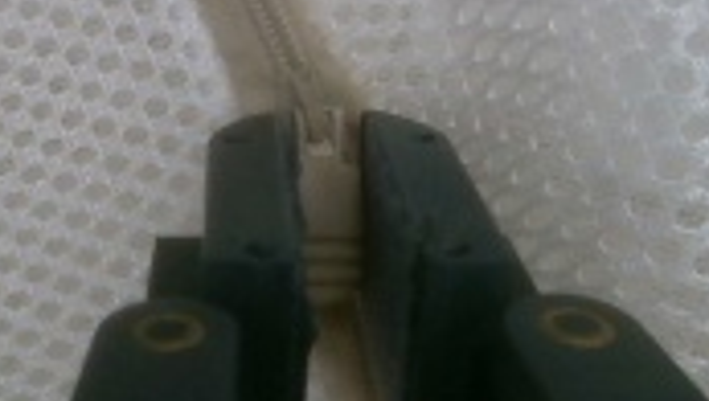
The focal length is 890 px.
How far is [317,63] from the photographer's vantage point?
0.324ft

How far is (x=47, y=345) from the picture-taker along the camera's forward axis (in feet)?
0.317

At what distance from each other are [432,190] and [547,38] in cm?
2.2

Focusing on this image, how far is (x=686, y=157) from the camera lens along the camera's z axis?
89 mm

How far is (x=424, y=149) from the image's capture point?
91 mm

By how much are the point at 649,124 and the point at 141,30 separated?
5.4 cm

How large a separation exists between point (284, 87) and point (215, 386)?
0.043 metres

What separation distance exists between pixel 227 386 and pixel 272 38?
4.7cm

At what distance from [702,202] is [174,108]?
0.177 ft

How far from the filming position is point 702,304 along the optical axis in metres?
0.093

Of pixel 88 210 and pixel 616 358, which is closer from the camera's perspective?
pixel 616 358

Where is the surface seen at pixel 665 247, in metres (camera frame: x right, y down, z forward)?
(0.030, 0.004, 0.092)

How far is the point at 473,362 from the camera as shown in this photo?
0.076 metres

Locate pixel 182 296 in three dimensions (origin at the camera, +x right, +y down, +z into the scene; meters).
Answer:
(-0.015, 0.008, 0.078)

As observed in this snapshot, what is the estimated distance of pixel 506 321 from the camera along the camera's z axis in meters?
0.072

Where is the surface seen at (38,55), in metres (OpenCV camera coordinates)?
(-0.036, -0.017, 0.098)

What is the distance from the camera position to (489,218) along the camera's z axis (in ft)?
0.265

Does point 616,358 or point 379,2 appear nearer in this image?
point 616,358

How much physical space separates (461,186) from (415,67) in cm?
2.0

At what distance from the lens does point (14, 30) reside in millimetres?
98

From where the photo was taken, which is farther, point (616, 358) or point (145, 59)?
point (145, 59)
